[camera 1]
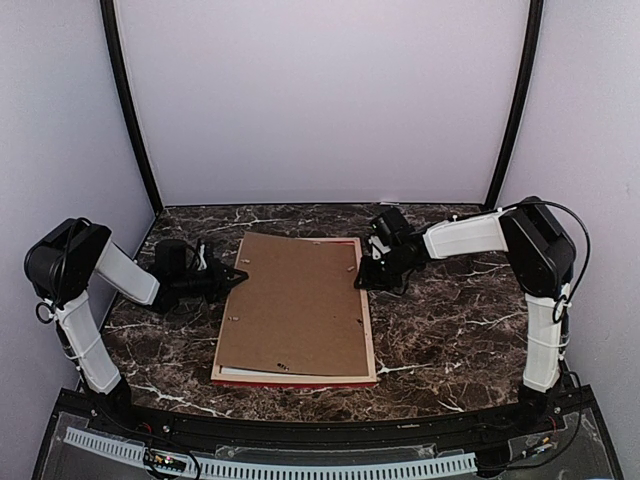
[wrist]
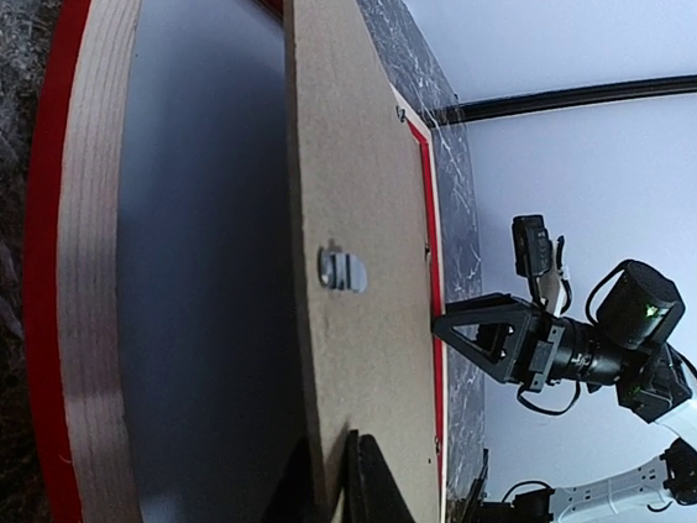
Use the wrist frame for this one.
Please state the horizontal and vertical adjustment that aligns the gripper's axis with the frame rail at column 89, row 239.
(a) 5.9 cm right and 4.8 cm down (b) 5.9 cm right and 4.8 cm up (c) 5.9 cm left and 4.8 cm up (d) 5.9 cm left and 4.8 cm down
c
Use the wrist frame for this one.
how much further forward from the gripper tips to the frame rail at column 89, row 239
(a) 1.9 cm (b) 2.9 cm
a
